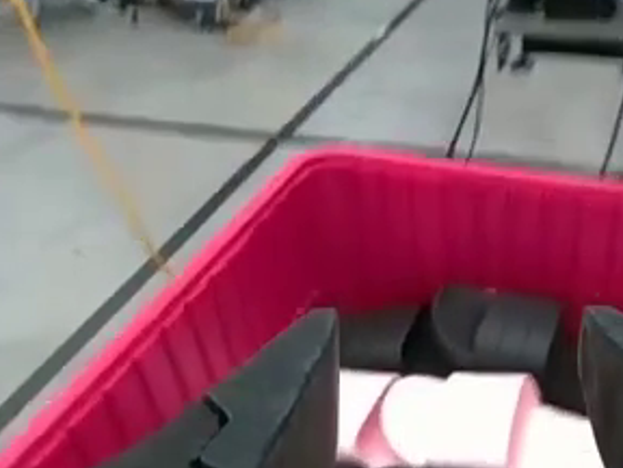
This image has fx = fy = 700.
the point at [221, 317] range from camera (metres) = 0.61
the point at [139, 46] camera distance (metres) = 4.16
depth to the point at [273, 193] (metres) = 0.68
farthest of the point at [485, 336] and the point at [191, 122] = point at [191, 122]
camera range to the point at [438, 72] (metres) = 3.34
